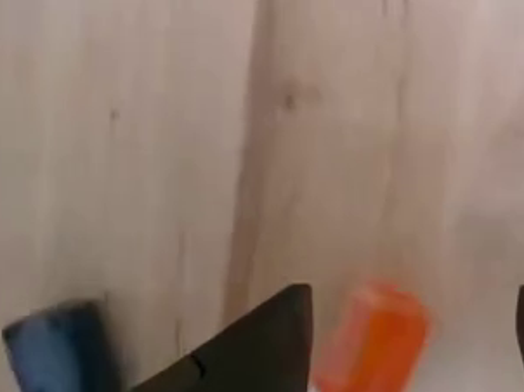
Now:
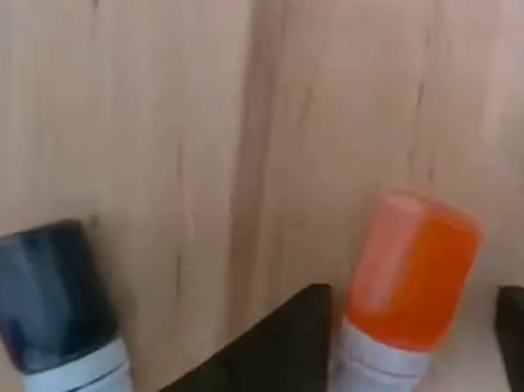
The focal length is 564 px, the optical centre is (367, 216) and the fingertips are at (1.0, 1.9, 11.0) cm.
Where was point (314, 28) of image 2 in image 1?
[299, 142]
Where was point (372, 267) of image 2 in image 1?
[339, 348]
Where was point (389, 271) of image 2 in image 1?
[353, 352]
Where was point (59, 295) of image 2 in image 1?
[75, 366]
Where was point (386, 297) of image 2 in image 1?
[350, 372]
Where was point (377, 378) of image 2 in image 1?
out of view
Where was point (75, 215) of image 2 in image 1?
[90, 295]
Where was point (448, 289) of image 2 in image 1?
[401, 369]
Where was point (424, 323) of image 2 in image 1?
out of view
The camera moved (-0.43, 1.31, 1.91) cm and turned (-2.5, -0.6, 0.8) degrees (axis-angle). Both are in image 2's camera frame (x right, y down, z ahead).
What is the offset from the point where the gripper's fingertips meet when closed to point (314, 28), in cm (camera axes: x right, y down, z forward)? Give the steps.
Match in image 1: (299, 142)
Lens distortion: small
With the camera's turn undone = (299, 142) rotated by (2.5, 0.6, -0.8) degrees = (303, 118)
Parallax in y = 118 − 28 = 90 px
Pixels from centre = 118 − 216 = -98 px
Depth = (focal length × move down − pixels from centre × move ahead) ÷ parallax = (564 × 1.31 − (-98) × 1.91) ÷ 90 = (738.84 − (-187.18)) ÷ 90 = 926.02 ÷ 90 = 10.3 cm
Right of the camera = (x − centre x) × depth ÷ focal length = (314 − 367) × 10.3 ÷ 564 = -1.0 cm
Down from the camera = (y − centre y) × depth ÷ focal length = (28 − 216) × 10.3 ÷ 564 = -3.4 cm
Offset = (right, down, depth) − fingertips = (-1.0, -3.4, 10.3) − (1.0, 1.9, 11.0) = (-2.0, -5.3, -0.7) cm
Would the fingertips close on that exact spot? no
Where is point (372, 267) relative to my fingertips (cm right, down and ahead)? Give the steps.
Match in image 1: (339, 348)
Lens distortion: small
With the camera's turn undone = (339, 348) rotated by (2.5, 0.6, -0.8) degrees = (347, 323)
Parallax in y = 323 − 267 = 56 px
Pixels from centre = 323 − 216 = 107 px
Depth = (focal length × move down − pixels from centre × move ahead) ÷ parallax = (564 × 1.31 − 107 × 1.91) ÷ 56 = (738.84 − 204.37) ÷ 56 = 534.47 ÷ 56 = 9.5 cm
Right of the camera = (x − centre x) × depth ÷ focal length = (372 − 367) × 9.5 ÷ 564 = 0.1 cm
Down from the camera = (y − centre y) × depth ÷ focal length = (267 − 216) × 9.5 ÷ 564 = 0.9 cm
Offset = (right, down, depth) − fingertips = (0.1, 0.9, 9.5) − (1.0, 1.9, 11.0) = (-0.9, -1.0, -1.5) cm
Would the fingertips close on that exact spot? maybe
